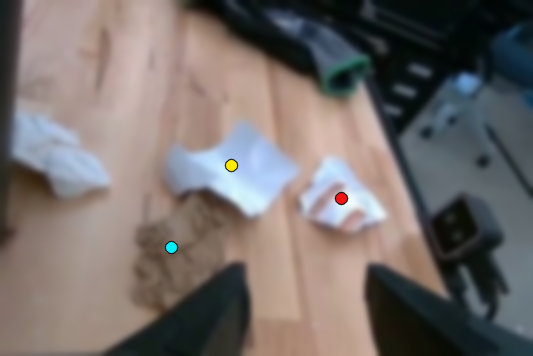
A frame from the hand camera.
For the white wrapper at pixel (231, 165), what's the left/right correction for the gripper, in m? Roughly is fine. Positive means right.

-0.04

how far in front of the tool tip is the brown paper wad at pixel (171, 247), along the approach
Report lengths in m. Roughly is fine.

0.12

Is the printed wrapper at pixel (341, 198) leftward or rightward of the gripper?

right

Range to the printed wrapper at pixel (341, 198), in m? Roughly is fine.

0.31

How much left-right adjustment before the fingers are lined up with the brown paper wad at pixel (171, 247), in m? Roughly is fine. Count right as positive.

-0.07

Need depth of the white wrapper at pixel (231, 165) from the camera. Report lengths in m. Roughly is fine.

0.29

